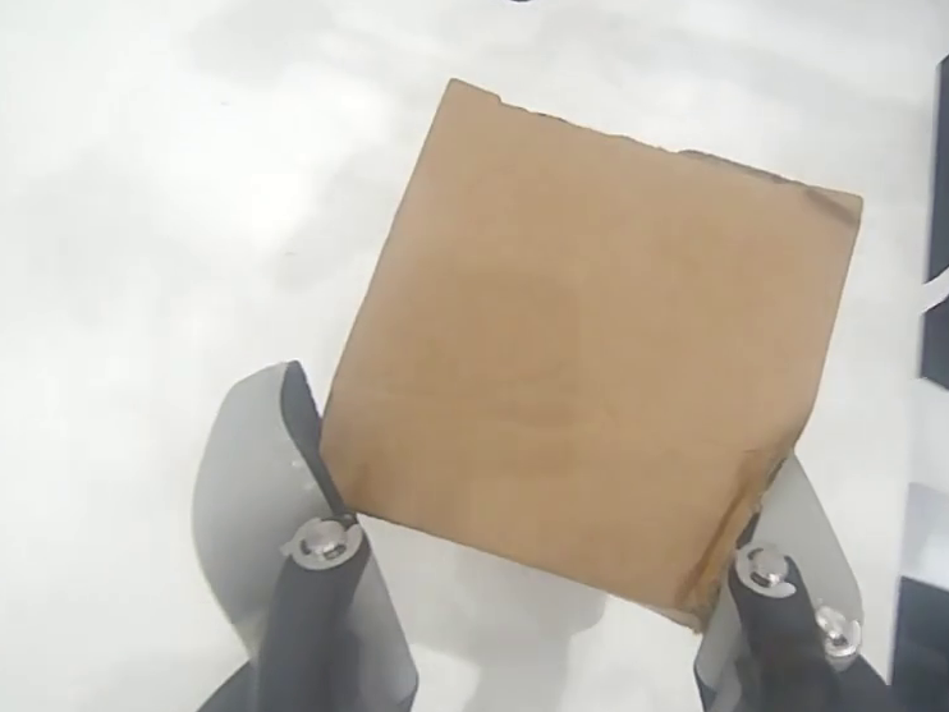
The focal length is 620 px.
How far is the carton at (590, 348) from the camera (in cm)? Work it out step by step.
Real size ≈ 8.4 cm
Edge pixels: (374, 275), (806, 422)
Size in the image = √((806 − 374)² + (422 − 275)²) = 456 px
Distance = focal length × real size / size in the image = 620 × 8.4 / 456 = 11.4 cm
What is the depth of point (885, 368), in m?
0.29
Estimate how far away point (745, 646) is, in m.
0.08
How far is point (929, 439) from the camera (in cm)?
120.9
